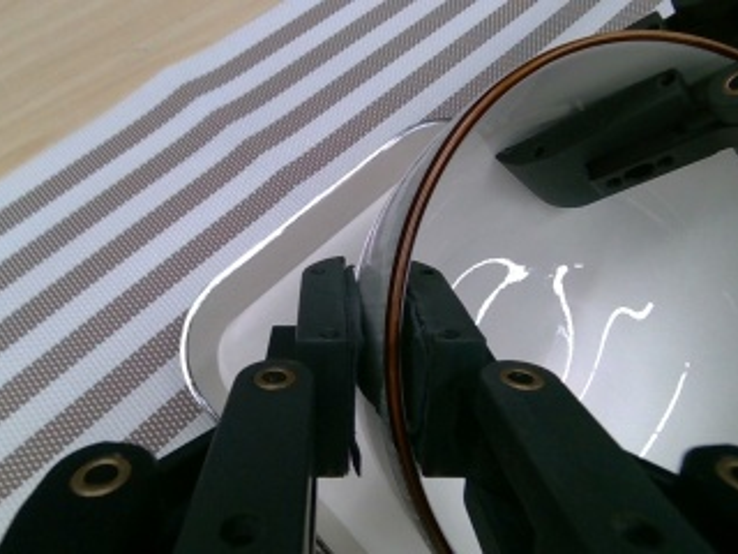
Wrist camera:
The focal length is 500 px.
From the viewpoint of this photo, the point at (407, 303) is 8.7cm away.
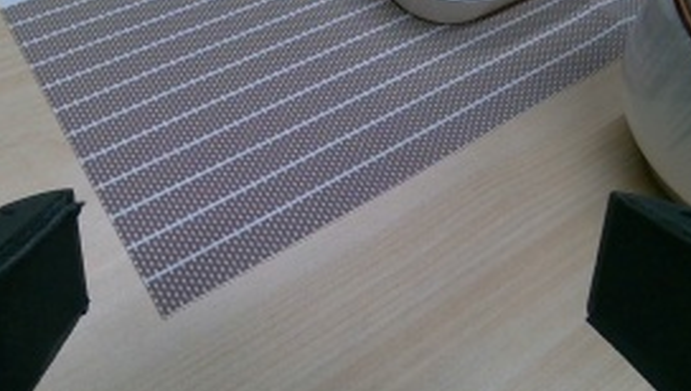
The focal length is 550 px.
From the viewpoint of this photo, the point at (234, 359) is 15.4cm away.
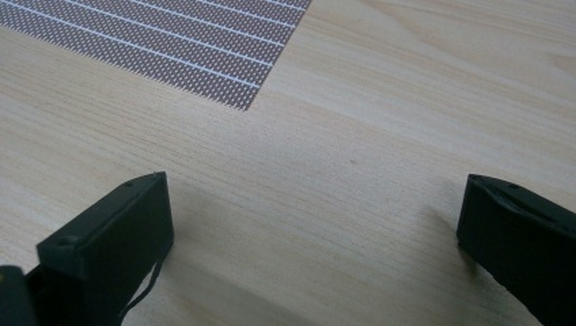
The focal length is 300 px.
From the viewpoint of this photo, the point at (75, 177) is 10.5cm away.
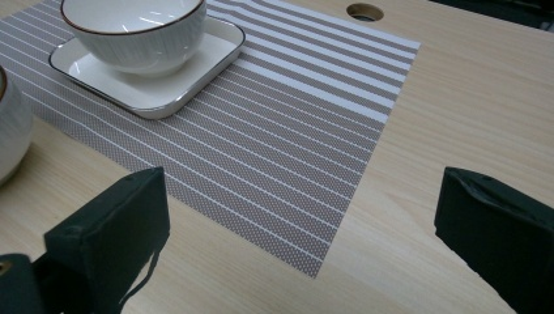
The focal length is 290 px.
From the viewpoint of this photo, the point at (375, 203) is 20.9cm away.
